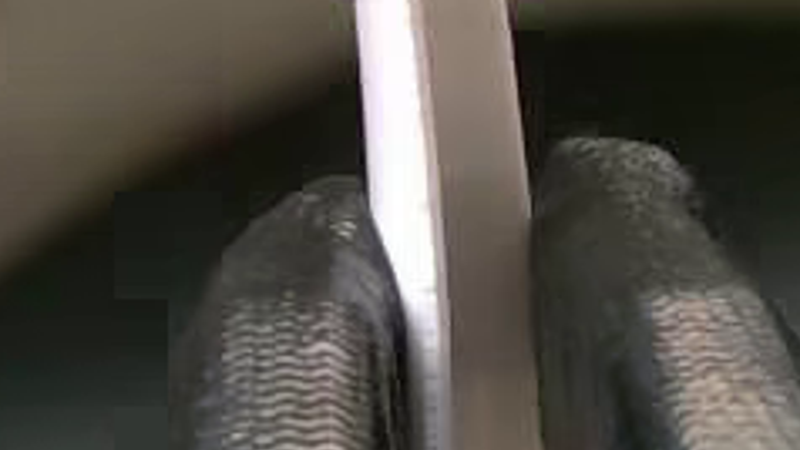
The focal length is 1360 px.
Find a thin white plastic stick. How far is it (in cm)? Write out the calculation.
Pixel: (438, 72)
Endpoints: (367, 158), (518, 142)
Apparent size = sqrt((518 - 367)^2 + (158 - 142)^2) = 152 px
Physical size ≈ 1.0 cm
Depth = focal length * physical size / apparent size = 1360 * 1.0 / 152 = 8.9 cm
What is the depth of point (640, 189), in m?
0.086
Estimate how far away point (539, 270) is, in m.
0.084
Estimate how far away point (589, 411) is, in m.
0.071
